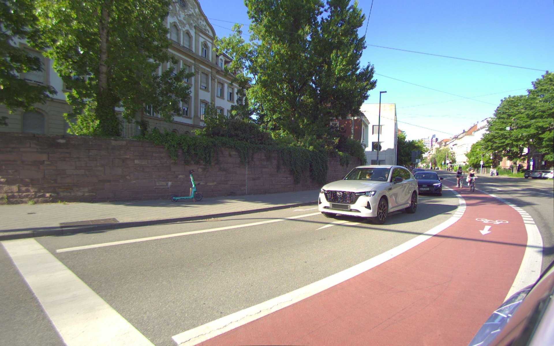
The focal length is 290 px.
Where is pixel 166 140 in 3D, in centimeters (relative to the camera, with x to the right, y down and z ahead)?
(-438, -113, 1170)

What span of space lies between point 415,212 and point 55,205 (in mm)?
12183

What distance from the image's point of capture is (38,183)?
32.6 feet

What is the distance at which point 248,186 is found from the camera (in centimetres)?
1422

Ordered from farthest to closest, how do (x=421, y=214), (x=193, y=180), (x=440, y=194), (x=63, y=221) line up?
(x=440, y=194) → (x=193, y=180) → (x=421, y=214) → (x=63, y=221)

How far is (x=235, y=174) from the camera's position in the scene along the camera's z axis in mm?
13691

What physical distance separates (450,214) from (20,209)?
13634mm

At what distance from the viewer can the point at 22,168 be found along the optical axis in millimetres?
9715

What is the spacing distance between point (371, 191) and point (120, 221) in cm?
678

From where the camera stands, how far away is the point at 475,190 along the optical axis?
19.8m

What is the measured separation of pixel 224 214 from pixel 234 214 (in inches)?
14.0

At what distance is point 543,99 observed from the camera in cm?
4050

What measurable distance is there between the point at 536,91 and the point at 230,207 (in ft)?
181

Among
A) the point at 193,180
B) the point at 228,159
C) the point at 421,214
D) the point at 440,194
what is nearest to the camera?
the point at 421,214

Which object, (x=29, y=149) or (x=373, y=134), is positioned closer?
(x=29, y=149)

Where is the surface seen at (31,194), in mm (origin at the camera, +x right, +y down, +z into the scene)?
(-8290, 810, 9834)

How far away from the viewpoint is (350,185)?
8.17 metres

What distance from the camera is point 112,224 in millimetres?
7338

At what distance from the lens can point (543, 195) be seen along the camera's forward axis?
16.4 metres

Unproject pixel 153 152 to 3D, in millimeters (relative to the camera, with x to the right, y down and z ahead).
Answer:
(-4825, -648, 11563)

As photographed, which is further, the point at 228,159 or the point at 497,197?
the point at 497,197

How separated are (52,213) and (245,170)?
777cm

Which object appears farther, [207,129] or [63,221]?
[207,129]
